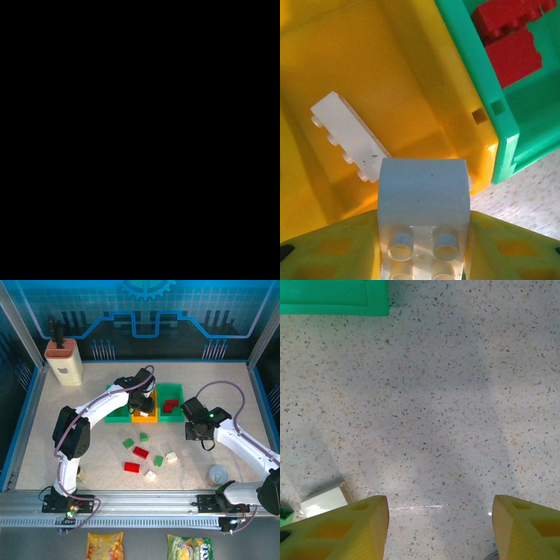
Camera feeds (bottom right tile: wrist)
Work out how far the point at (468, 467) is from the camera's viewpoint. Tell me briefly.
Approximately 22.1 cm.
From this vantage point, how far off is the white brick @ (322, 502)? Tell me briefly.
Estimated at 20.6 cm.
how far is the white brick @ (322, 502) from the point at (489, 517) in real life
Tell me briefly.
16.0 cm or so.
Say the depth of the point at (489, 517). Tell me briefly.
About 22.5 cm from the camera.
